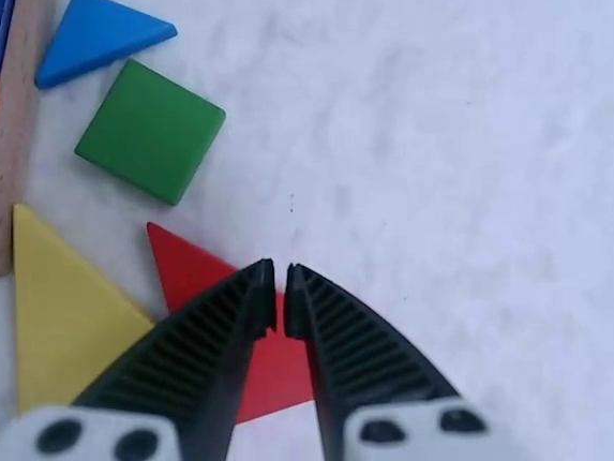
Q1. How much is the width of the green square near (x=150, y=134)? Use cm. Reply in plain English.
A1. The true width of the green square near (x=150, y=134) is 3.6 centimeters.

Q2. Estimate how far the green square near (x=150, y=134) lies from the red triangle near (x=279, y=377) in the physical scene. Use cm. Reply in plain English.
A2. A straight line from the red triangle near (x=279, y=377) to the green square near (x=150, y=134) would be 8.9 centimeters long.

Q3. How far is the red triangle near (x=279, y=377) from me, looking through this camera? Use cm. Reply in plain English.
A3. Measured from the camera, the red triangle near (x=279, y=377) is 15.6 centimeters away.

